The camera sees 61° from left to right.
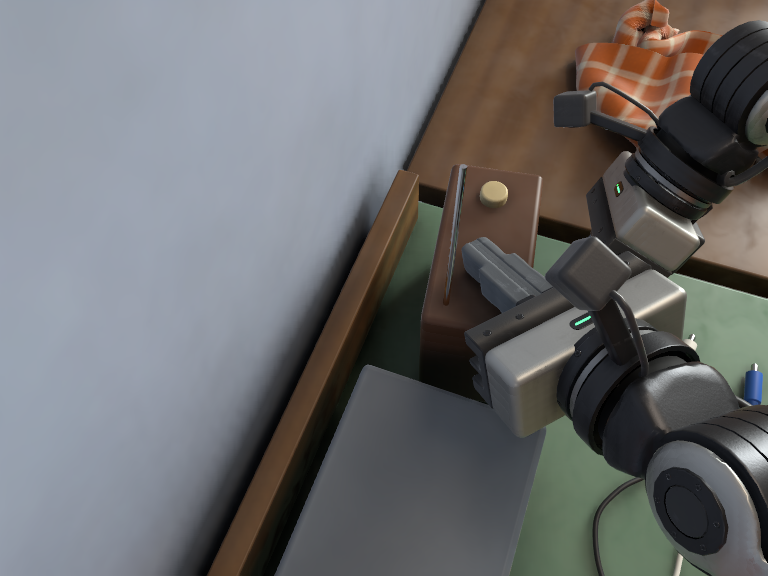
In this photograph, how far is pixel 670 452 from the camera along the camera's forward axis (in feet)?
0.890

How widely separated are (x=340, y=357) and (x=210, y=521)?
0.147 metres

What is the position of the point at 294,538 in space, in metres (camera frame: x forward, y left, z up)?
(0.391, 0.054, -0.151)

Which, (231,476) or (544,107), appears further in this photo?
(544,107)

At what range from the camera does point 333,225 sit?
51.6 centimetres

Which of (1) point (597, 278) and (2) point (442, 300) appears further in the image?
(2) point (442, 300)

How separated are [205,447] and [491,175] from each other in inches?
11.00

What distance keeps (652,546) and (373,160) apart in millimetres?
377

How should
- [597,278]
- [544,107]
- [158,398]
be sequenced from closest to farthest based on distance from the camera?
[597,278] → [158,398] → [544,107]

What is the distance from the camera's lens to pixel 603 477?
50.1 centimetres

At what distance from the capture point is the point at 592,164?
2.160 ft

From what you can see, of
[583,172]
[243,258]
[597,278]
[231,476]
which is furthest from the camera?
[583,172]

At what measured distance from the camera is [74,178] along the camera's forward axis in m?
0.225

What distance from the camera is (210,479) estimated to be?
0.428 m

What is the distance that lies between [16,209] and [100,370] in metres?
0.091

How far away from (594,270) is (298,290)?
261 millimetres

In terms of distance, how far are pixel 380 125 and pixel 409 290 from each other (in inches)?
5.83

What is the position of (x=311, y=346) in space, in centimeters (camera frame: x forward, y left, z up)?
(55.8, 6.2, -5.0)

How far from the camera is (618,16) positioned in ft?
2.529

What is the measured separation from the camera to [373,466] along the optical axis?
411mm

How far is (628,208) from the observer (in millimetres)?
429

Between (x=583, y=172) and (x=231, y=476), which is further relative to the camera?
(x=583, y=172)

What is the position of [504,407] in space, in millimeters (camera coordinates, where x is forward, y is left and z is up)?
(342, -64, -63)
